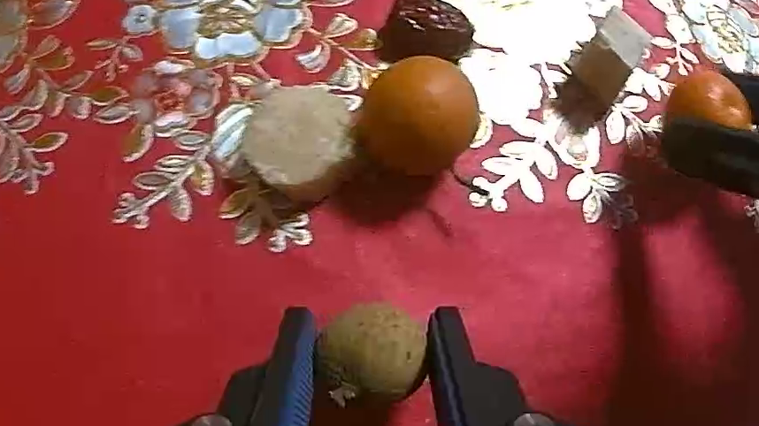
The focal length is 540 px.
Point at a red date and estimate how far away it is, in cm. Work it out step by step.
Pixel: (425, 24)
Edges: (379, 27), (473, 27)
Apparent span = 473 - 379 = 94 px
Physical span ≈ 3.1 cm
Depth = focal length · physical span / apparent span = 540 · 3.1 / 94 = 17.8 cm
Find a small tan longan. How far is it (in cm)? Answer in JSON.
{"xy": [374, 353], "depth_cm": 10.8}
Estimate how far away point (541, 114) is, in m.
0.177
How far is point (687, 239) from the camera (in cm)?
16.7
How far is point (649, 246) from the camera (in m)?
0.165
